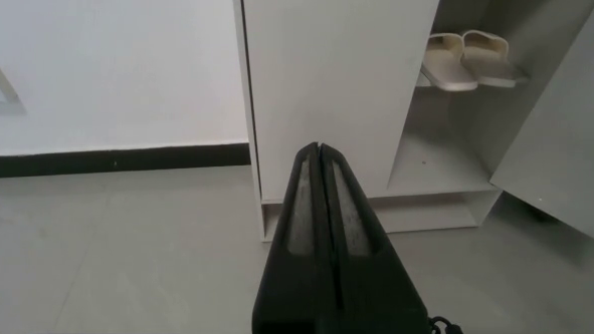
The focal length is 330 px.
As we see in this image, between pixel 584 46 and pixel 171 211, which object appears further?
pixel 171 211

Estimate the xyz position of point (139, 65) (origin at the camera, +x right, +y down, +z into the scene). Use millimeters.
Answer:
(-330, -212, 684)

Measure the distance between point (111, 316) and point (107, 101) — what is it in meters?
0.45

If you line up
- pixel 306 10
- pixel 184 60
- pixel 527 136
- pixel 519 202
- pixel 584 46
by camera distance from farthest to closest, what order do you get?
1. pixel 519 202
2. pixel 184 60
3. pixel 527 136
4. pixel 584 46
5. pixel 306 10

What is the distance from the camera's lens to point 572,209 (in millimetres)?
565

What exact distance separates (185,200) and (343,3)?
0.59 m

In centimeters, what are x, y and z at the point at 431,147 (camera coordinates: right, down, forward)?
(29.9, -4.3, 73.8)

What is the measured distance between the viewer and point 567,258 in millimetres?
710

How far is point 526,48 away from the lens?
0.57 meters

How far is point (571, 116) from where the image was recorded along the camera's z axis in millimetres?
504

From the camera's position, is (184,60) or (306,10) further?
(184,60)

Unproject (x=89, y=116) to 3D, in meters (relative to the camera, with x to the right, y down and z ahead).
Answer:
(-0.479, -0.116, 0.753)

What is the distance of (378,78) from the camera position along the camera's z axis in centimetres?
45.7

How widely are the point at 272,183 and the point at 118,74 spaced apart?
0.42 metres

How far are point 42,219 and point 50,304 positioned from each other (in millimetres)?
232

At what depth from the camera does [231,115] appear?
2.595 feet

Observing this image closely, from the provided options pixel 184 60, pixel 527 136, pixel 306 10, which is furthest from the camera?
pixel 184 60

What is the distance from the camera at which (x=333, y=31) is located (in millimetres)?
401

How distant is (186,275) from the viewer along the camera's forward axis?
2.161 feet

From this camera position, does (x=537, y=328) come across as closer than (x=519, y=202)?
Yes

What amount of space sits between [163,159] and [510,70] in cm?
77.4

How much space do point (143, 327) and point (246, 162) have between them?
44.0cm

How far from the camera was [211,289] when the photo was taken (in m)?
0.64
